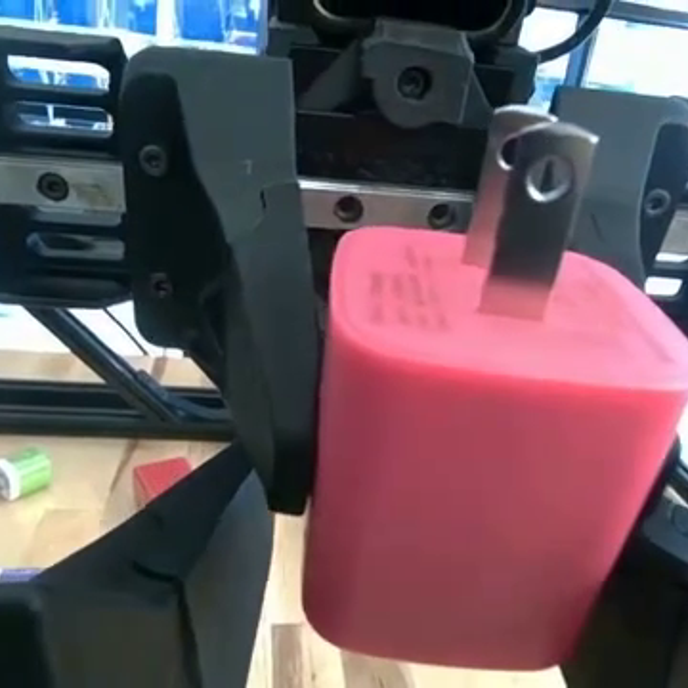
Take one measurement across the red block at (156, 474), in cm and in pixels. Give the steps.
Real size ~ 5.1 cm
Endpoints: (135, 490), (182, 456)
Size in the image = sqrt((182 - 135)**2 + (490 - 456)**2) = 58 px
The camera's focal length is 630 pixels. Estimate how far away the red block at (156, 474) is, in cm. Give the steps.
Distance from the camera = focal length * real size / size in the image = 630 * 5.1 / 58 = 55.4 cm
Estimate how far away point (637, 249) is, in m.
0.107
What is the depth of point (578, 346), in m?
0.060
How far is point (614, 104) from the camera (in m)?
0.115
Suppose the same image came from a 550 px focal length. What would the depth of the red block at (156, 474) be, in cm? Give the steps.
Distance from the camera = focal length * real size / size in the image = 550 * 5.1 / 58 = 48.4 cm
